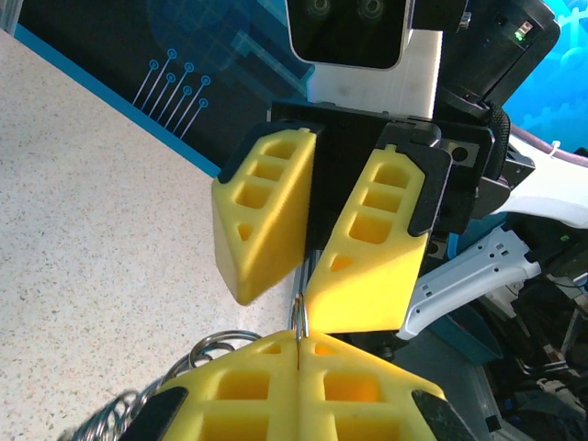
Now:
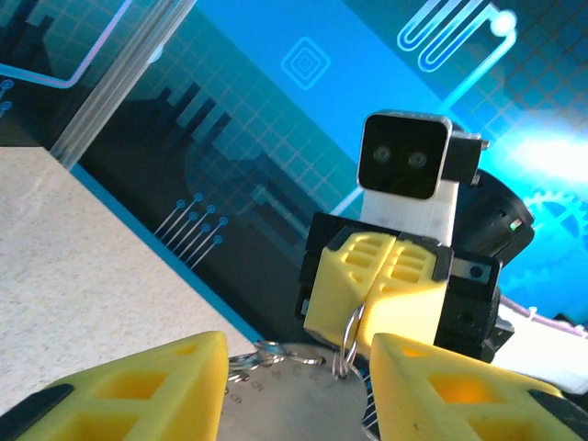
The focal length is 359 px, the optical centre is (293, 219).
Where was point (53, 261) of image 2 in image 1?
[24, 144]
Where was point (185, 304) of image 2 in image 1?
[180, 176]
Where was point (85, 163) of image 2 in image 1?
[26, 20]
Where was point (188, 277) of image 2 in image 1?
[179, 148]
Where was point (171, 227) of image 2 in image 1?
[149, 93]
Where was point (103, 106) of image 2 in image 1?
out of view
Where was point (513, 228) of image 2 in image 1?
moved
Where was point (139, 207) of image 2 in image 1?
[108, 73]
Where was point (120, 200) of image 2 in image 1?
[85, 67]
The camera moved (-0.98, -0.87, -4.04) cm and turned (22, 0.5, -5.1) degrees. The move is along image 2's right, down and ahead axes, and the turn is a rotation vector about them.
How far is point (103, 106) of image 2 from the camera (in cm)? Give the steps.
Match in image 1: out of view, so can't triangulate
Depth by eye ~ 71.8 cm
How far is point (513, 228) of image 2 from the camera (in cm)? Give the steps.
Match in image 1: it moved, so can't triangulate
Depth by eye ~ 24.1 cm
